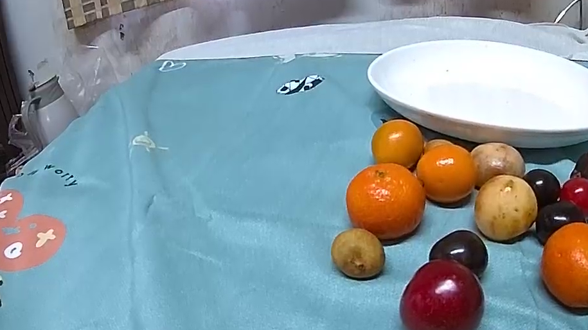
(1) Relative to the photo, should the white plate seen at [473, 90] be pushed down or up so it arrives at the small tan fruit seen at [358, 255]?
1. up
2. down
Solution: 2. down
(2) Taking the small tan fruit seen at [358, 255] as the fixed target, in which direction, right or left, must the white plate seen at [473, 90] travel within the frame?
1. left
2. right
Solution: 1. left
(3) Is the small tan fruit seen at [358, 255] narrow enough to grasp if the fingers open to 10 mm?
1. Yes
2. No
Solution: 2. No
